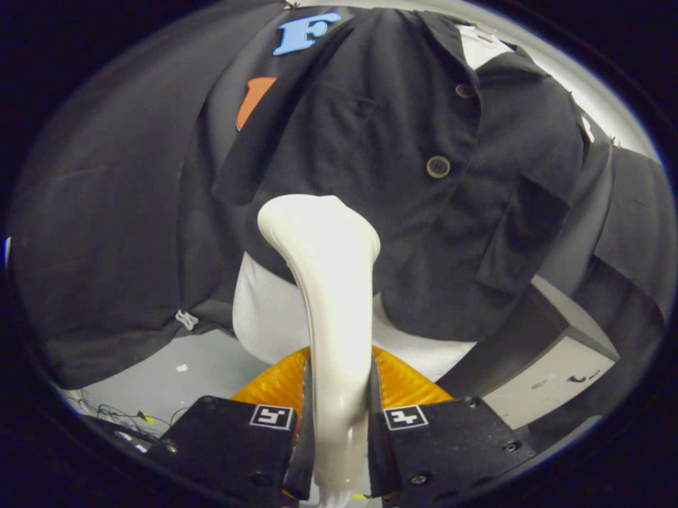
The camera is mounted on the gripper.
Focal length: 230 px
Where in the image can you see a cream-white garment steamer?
x=329, y=295

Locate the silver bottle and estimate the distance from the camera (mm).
I don't see any silver bottle in this image.

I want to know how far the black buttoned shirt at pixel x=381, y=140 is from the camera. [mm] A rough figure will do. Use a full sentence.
The picture puts the black buttoned shirt at pixel x=381, y=140 at a depth of 197 mm.

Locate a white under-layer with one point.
x=269, y=318

